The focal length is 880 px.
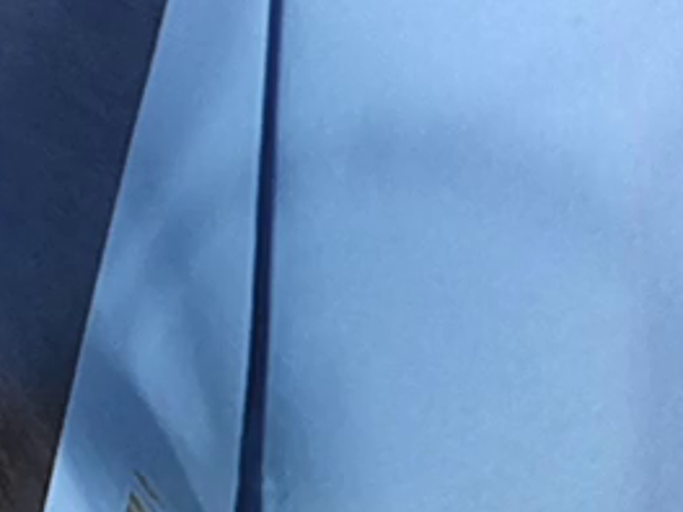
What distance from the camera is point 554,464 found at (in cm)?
7.7

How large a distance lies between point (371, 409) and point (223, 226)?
0.03 m

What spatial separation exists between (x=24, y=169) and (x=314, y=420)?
8.6 cm

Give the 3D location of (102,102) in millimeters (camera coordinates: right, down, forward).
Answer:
(-38, -25, 136)

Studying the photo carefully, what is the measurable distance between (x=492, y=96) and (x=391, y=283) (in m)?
0.02

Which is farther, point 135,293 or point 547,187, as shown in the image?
point 135,293

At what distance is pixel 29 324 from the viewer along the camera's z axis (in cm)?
14.9

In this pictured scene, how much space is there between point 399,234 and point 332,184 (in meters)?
0.01

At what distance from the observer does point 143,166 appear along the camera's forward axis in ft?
0.41

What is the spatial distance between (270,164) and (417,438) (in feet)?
0.13

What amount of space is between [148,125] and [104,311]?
0.03m

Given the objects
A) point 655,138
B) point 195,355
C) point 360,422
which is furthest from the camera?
point 195,355

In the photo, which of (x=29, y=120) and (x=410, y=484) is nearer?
(x=410, y=484)

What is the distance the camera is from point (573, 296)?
0.255ft

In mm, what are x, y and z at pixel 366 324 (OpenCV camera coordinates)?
(3, 7, 94)

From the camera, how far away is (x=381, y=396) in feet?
0.30

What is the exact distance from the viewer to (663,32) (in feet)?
0.24

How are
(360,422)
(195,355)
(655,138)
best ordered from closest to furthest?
(655,138) → (360,422) → (195,355)

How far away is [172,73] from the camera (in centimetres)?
12.1

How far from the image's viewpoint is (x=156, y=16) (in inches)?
5.04

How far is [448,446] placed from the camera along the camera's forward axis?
0.09 meters

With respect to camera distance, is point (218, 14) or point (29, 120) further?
point (29, 120)

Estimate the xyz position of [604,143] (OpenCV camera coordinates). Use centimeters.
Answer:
(2.4, -1.0, 7.6)
